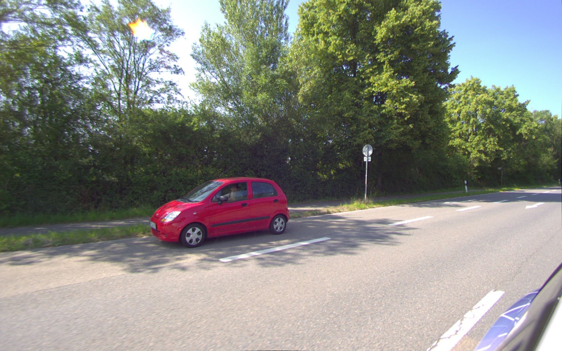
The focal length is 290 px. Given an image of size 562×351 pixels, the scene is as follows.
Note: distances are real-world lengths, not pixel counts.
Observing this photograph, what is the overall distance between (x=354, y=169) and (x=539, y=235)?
14430mm

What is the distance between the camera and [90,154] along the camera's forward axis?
12671 mm

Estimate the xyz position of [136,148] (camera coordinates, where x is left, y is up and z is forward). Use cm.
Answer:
(618, 101, 1278)

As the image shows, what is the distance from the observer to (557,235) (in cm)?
729

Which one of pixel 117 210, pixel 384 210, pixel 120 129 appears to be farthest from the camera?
pixel 120 129

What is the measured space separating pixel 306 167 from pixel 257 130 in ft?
14.9

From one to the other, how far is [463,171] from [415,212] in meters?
30.7

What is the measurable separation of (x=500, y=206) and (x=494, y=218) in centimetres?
556

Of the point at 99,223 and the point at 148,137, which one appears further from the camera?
the point at 148,137

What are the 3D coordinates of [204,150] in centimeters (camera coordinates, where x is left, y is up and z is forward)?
(378, 108, 1512)

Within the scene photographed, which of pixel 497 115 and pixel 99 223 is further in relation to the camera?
pixel 497 115

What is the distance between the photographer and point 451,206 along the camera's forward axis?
47.8 ft

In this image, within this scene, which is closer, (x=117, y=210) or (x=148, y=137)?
(x=117, y=210)

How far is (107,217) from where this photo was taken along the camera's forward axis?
10.6m

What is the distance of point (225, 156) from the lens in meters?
16.9

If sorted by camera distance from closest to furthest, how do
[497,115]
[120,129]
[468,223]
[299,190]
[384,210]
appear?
1. [468,223]
2. [384,210]
3. [120,129]
4. [299,190]
5. [497,115]

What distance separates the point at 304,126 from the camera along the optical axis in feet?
59.0

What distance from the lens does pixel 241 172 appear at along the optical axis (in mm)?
15647

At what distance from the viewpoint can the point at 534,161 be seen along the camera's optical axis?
51615 millimetres

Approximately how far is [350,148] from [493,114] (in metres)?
28.1

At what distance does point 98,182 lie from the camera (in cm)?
1174

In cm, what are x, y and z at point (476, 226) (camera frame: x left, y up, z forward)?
(-608, -159, 886)

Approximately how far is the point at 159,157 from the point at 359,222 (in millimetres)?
9245
